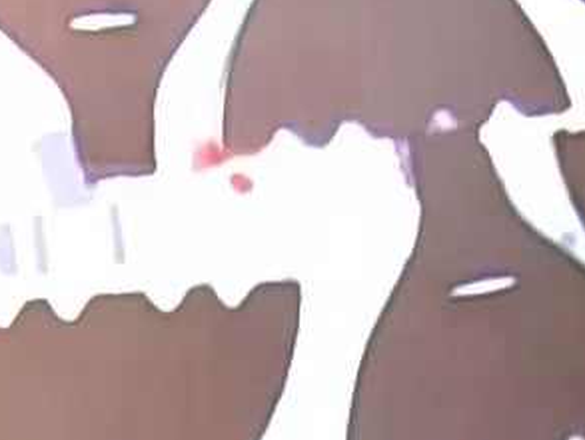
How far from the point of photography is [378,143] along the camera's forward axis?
578 mm

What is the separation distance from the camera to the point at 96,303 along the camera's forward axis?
1.797 ft

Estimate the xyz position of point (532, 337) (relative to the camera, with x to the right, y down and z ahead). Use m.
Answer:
(0.096, 0.048, 0.574)

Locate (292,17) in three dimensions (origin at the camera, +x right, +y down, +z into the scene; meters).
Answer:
(-0.001, -0.083, 0.579)

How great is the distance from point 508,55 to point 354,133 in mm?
73

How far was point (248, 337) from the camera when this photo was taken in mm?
553

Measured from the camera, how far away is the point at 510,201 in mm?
584

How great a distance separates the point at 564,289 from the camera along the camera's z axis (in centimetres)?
57.9

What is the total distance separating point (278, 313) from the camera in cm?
55.7

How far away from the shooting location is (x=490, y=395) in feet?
1.86

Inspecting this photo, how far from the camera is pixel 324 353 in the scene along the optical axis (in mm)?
558

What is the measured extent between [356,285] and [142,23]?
13.8 centimetres

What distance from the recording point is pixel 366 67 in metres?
0.58

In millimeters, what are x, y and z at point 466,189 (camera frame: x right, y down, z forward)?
(70, -12, 581)
